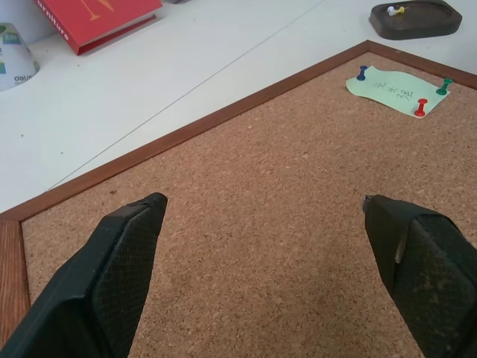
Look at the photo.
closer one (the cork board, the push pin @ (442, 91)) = cork board
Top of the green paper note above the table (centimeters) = 1.6
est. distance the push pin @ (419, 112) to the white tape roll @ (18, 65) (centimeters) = 48.5
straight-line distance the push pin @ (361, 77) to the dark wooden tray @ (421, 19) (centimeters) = 16.6
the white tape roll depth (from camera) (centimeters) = 39.5
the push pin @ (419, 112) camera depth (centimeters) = 22.9
